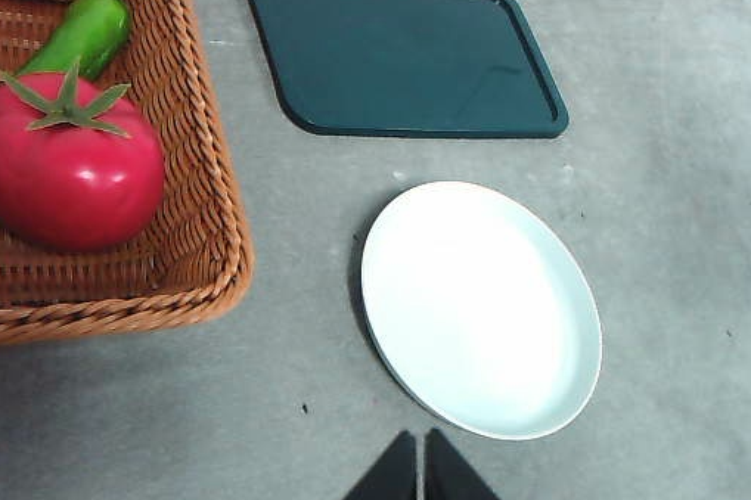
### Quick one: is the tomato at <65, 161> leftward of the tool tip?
Yes.

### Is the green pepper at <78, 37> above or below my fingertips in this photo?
Above.

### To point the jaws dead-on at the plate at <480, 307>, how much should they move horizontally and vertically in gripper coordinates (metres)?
Right 0.039m and down 0.100m.

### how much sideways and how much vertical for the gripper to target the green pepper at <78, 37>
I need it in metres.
Left 0.180m and up 0.071m.

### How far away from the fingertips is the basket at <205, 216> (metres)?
0.243m.

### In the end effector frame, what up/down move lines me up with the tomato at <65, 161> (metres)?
Up 0.023m.

